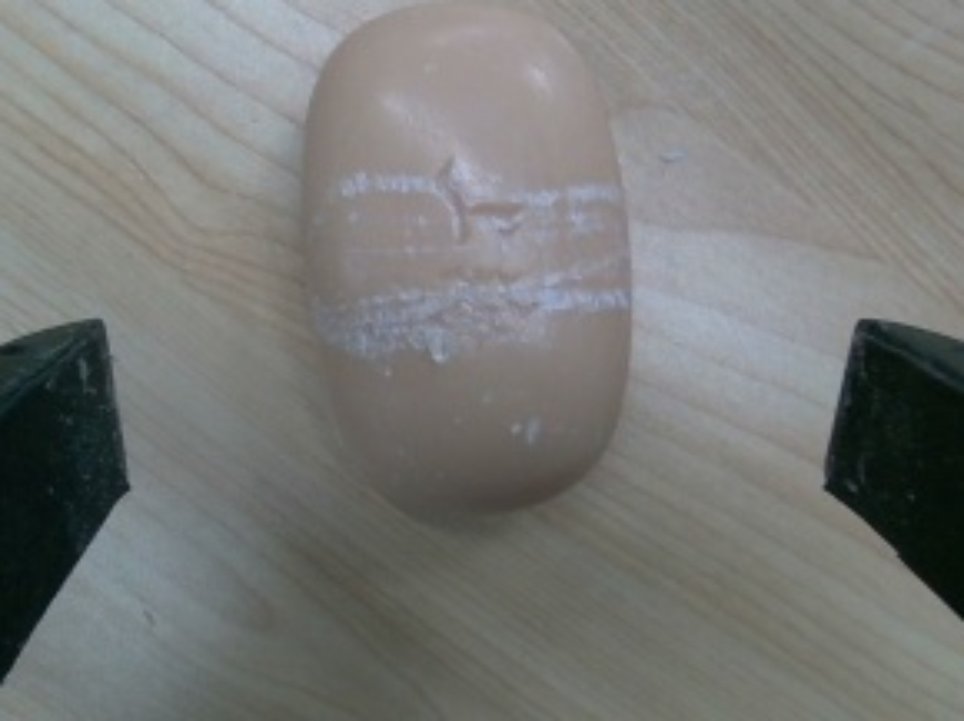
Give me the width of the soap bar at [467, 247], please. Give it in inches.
About 2.2 in.
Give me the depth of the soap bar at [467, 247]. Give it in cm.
About 11.8 cm.
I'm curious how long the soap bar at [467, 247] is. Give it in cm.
About 8.9 cm.
